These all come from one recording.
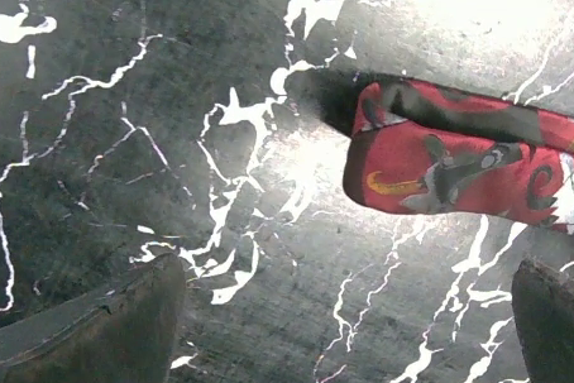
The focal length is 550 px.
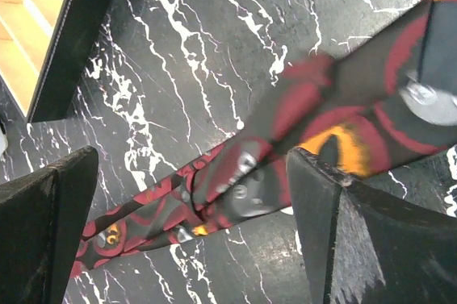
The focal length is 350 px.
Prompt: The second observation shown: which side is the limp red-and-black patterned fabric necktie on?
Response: right

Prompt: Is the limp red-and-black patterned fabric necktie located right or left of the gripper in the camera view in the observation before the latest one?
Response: right

